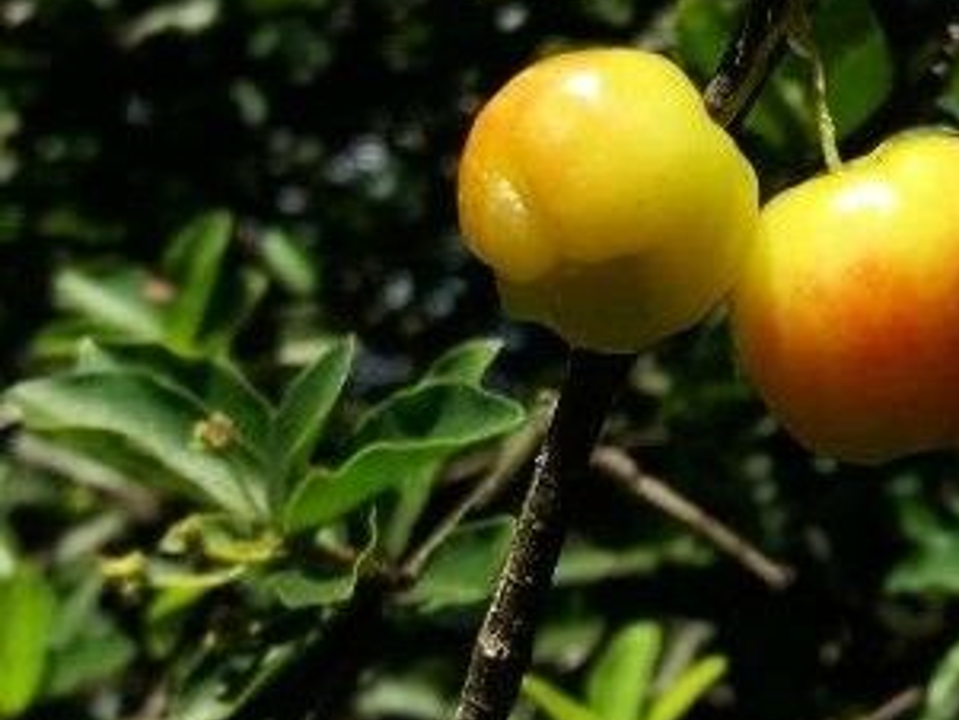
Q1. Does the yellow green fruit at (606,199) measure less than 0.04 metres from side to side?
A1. yes

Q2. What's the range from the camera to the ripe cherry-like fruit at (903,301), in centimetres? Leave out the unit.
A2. 19.1

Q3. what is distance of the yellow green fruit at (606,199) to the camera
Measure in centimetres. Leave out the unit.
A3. 18.2

